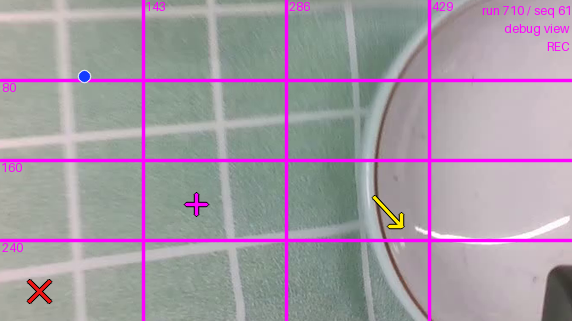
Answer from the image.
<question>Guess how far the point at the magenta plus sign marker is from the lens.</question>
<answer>Approx. 266 millimetres</answer>
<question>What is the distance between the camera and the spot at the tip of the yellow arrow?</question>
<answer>Approx. 284 millimetres</answer>
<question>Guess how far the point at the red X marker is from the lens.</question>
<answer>Approx. 250 millimetres</answer>
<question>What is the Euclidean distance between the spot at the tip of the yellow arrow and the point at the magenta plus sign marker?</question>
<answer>Approx. 76 millimetres</answer>
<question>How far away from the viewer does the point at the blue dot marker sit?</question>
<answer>Approx. 259 millimetres</answer>
